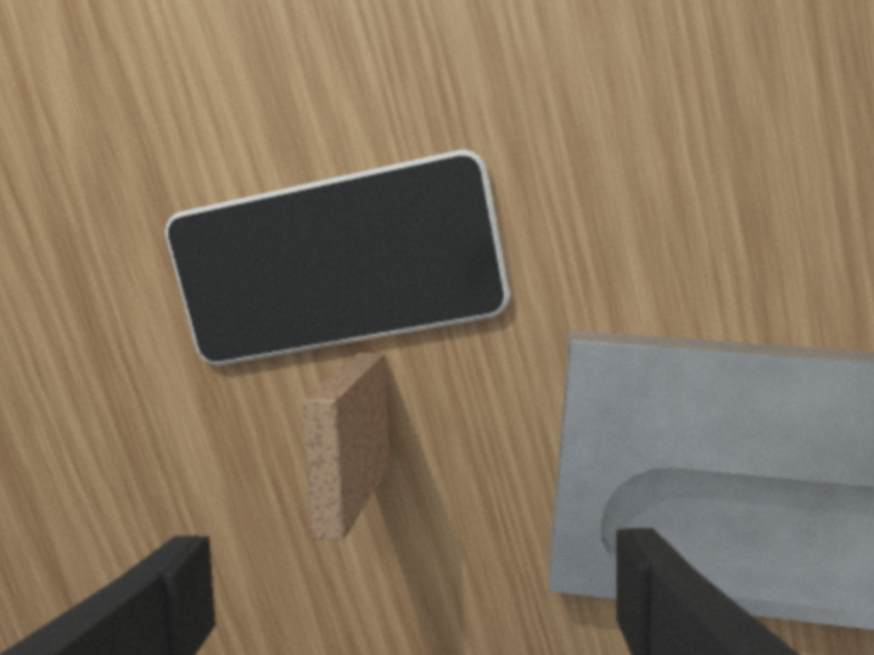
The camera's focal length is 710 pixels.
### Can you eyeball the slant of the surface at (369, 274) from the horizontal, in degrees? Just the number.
0

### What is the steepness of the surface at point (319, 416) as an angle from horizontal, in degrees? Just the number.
0

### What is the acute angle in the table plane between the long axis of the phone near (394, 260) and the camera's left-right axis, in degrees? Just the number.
12

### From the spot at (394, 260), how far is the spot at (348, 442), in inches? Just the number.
3.3

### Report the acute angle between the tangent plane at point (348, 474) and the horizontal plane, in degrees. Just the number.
89

